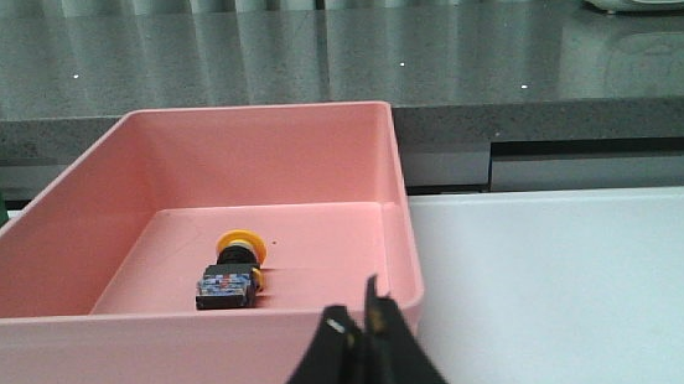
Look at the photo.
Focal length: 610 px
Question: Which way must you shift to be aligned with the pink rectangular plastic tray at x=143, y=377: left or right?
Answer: Left

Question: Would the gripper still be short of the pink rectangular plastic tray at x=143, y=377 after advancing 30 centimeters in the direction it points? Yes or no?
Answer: No

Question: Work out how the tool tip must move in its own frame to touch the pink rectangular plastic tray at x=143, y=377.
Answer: 10.3 centimeters left / 11.8 centimeters down / 14.2 centimeters forward

